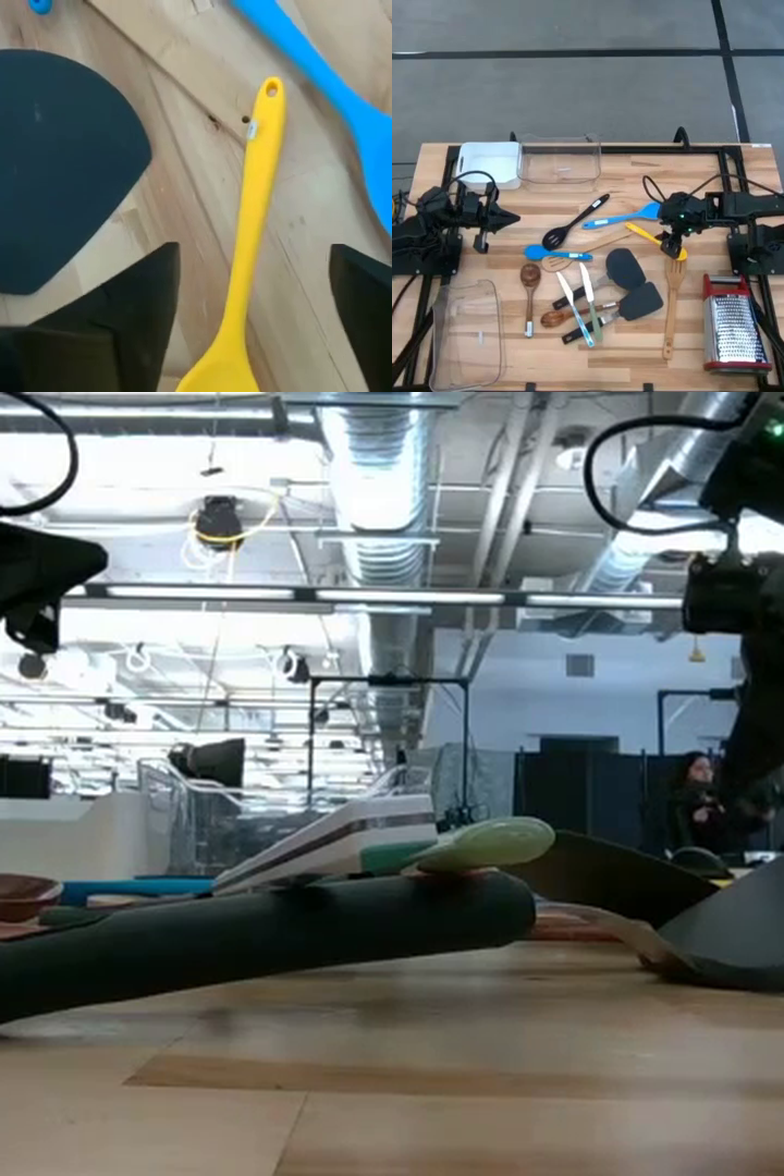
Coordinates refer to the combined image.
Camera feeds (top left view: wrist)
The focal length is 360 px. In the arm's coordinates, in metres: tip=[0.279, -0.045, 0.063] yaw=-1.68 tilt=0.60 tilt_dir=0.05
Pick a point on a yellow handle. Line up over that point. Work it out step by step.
Yellow handle: at (249, 207)
Spot straight below the gripper: (258, 265)
Error right in the image ≈ -0.003 m
Error up in the image ≈ 0.028 m
Image right, in the arm's axes = (cos(yaw), sin(yaw)) = (cos(-1.68), sin(-1.68)) = (-0.109, -0.994)
Image up, in the arm's axes = (-sin(yaw), cos(yaw)) = (0.994, -0.109)
Move = error right × image right + error up × image up = -0.003 × (-0.109, -0.994) + 0.028 × (0.994, -0.109) = (0.028, 0.000) m
Target = tip + move = (0.279, -0.045) + (0.028, 0.000) = (0.307, -0.045) m
Distance to move = √(0.028² + 0.000²) = 0.028 m
Lined up to begin with (within 0.02 m)? 0.028 ≥ 0.02, so no
